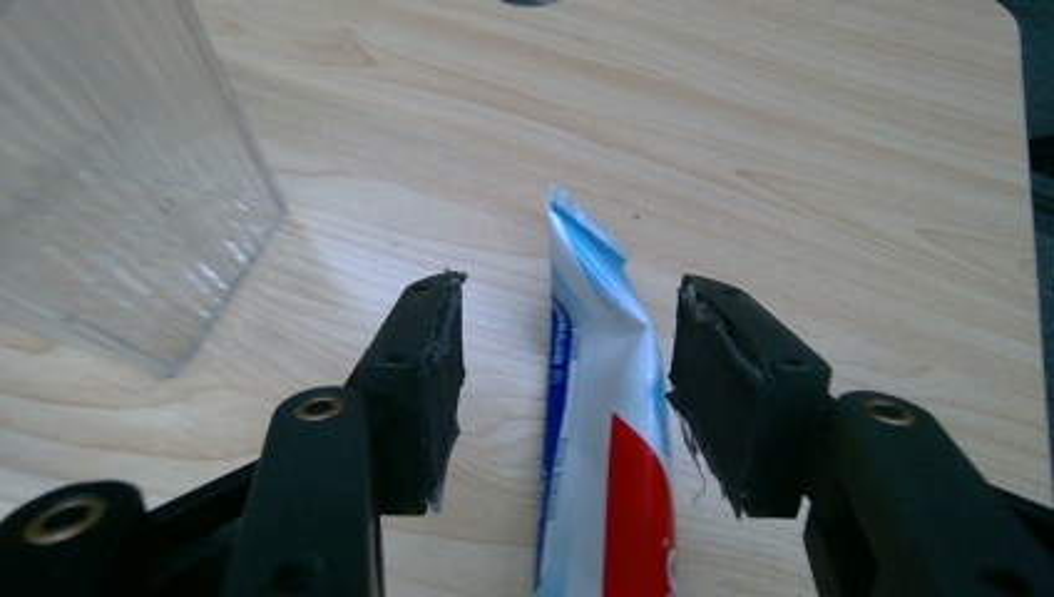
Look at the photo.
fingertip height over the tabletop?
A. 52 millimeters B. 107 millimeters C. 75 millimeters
C. 75 millimeters
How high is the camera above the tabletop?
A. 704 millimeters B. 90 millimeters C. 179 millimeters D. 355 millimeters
C. 179 millimeters
